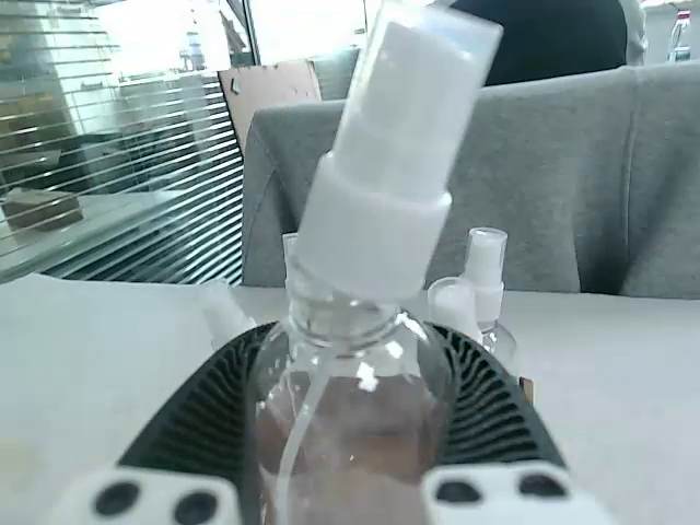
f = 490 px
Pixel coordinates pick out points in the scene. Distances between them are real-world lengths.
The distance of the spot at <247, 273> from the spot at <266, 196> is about 114 mm.
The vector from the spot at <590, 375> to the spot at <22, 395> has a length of 504 mm.
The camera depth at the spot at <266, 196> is 574 mm.
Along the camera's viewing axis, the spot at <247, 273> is 632 mm out.
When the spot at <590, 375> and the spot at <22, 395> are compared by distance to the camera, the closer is the spot at <590, 375>.
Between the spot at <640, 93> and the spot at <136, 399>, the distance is 500 mm.
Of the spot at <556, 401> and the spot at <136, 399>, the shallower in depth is the spot at <556, 401>.
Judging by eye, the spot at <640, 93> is 402 mm from the camera.
